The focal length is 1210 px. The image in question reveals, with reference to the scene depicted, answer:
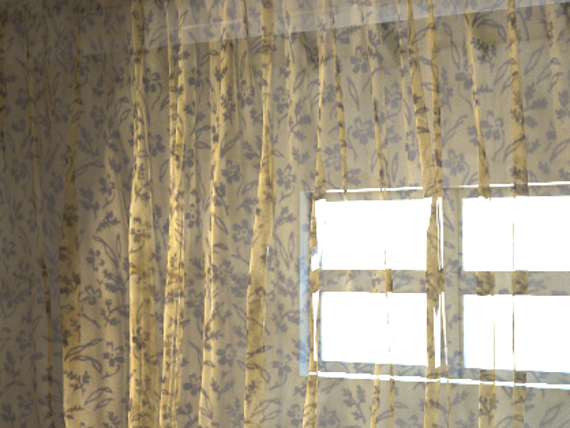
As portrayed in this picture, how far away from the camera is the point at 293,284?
14304 mm

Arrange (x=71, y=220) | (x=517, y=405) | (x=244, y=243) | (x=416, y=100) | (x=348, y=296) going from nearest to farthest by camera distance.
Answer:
(x=348, y=296) → (x=244, y=243) → (x=517, y=405) → (x=416, y=100) → (x=71, y=220)

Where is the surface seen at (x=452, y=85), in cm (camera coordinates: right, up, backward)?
(176, 138, -1311)

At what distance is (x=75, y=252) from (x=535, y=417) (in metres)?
14.0

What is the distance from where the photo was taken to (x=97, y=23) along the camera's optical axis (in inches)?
623

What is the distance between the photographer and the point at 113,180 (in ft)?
51.9

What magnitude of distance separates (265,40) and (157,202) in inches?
300

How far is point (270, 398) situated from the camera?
1415cm

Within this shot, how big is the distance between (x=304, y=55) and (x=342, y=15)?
45.3 inches

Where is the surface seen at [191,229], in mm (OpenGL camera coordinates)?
(-1155, -194, -14915)

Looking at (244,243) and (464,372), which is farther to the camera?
(244,243)

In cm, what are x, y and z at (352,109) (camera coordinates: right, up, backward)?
(77, 120, -1408)

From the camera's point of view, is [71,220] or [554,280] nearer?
[554,280]

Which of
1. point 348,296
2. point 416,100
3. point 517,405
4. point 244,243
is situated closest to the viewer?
point 348,296

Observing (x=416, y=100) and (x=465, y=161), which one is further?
(x=416, y=100)

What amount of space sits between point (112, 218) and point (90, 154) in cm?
100

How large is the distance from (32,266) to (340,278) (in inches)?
146

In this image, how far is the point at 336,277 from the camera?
14064mm

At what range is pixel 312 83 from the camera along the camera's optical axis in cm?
1446

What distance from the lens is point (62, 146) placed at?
16.5 meters

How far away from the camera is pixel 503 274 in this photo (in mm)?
12693

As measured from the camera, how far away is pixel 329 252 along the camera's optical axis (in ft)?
46.5

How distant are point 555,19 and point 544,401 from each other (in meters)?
3.78
